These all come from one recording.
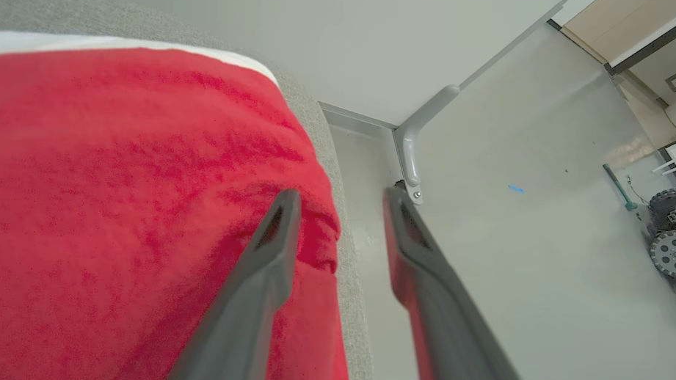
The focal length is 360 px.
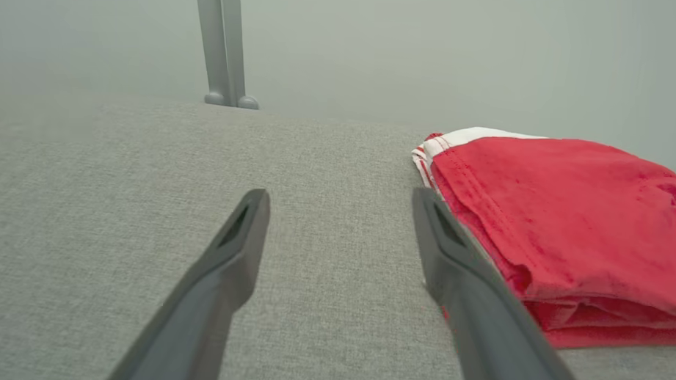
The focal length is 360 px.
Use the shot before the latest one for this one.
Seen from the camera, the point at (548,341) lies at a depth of 44.5 inches.
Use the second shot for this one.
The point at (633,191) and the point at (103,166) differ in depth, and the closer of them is the point at (633,191).
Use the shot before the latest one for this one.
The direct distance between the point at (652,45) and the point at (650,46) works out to 0.7 inches.
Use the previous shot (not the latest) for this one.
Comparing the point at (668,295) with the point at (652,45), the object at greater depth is the point at (652,45).
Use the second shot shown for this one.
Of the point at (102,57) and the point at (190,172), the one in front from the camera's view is the point at (190,172).
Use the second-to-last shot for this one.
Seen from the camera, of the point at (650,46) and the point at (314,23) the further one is the point at (650,46).
